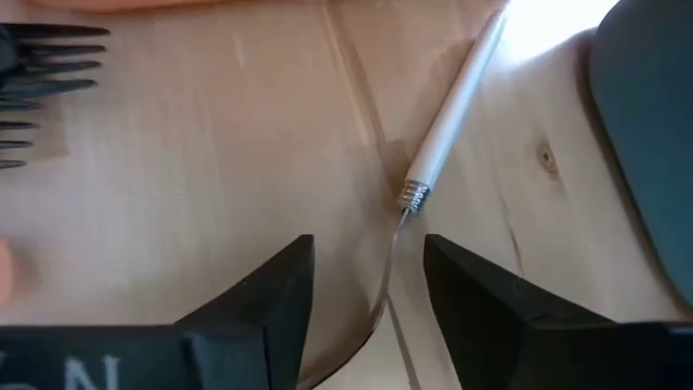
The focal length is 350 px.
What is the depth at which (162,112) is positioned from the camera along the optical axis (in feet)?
0.380

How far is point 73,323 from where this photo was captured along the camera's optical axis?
9.9cm

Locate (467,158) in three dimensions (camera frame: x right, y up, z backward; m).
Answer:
(0.048, 0.013, -0.138)

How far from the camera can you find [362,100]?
0.436ft

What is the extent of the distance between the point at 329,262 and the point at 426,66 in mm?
87

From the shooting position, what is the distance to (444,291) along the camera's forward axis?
0.092 meters

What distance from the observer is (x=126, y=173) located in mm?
110

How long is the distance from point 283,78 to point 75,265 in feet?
0.289

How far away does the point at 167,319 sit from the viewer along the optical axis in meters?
0.104

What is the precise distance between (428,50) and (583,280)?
0.111 meters

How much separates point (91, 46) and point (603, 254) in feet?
0.671

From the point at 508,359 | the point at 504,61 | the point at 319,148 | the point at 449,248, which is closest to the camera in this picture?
the point at 508,359

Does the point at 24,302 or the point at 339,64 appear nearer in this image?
the point at 24,302

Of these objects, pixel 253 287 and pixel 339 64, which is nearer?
pixel 253 287

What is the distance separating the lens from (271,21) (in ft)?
0.430

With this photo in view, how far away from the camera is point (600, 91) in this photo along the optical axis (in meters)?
0.143

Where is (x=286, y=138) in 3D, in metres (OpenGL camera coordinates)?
(-0.020, 0.019, -0.124)

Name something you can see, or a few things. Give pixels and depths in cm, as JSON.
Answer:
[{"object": "white-handled fork", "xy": [446, 119], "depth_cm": 12.8}]
